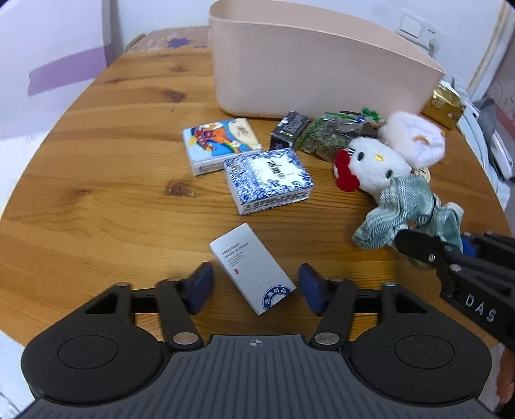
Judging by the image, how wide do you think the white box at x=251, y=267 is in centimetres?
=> about 3.2 cm
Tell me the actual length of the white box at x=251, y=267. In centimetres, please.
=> about 5.9 cm
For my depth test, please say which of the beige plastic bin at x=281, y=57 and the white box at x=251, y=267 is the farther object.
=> the beige plastic bin
